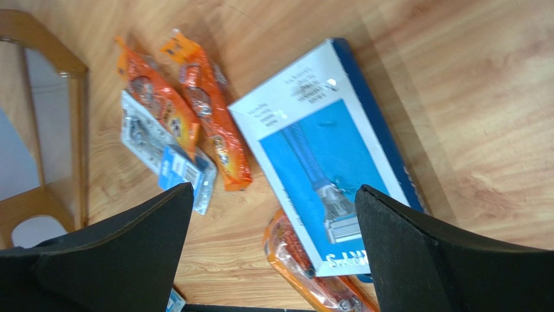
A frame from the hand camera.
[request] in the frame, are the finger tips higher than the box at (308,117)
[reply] No.
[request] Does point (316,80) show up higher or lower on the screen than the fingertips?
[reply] Higher.
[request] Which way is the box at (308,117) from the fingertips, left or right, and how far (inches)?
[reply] Right 1.1 inches.
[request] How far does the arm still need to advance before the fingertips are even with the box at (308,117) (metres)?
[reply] 0.085 metres.
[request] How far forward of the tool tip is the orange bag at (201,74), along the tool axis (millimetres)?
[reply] 161 millimetres.
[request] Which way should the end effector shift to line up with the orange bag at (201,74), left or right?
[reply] Left.
